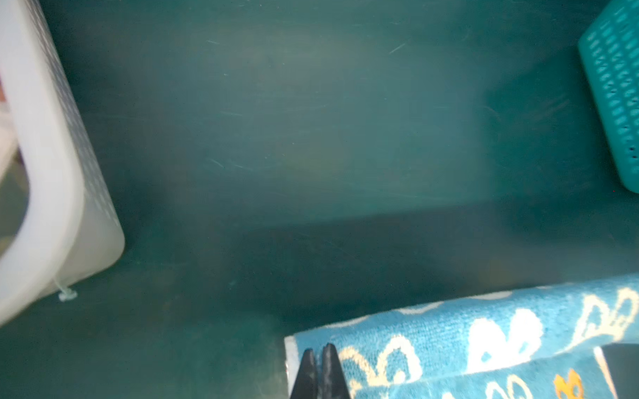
In this photo, does the spot at pixel column 190, row 197 lie less than 40 centimetres from the point the shot was taken from? Reply YES or NO. Answer: YES
In this photo, does the spot at pixel column 554, row 88 lie less than 64 centimetres from the point the shot was taken from? Reply YES or NO. Answer: YES
In this photo, does the spot at pixel column 492, row 178 lie less than 14 centimetres from the point the shot was taken from? Reply YES or NO. Answer: NO
In this photo, does the spot at pixel column 347, row 257 lie less than 40 centimetres from the point the shot was taken from? Reply YES or NO. Answer: YES
In this photo, does the spot at pixel column 368, row 296 lie less than 39 centimetres from the point the shot was taken from? Reply YES or NO. Answer: YES
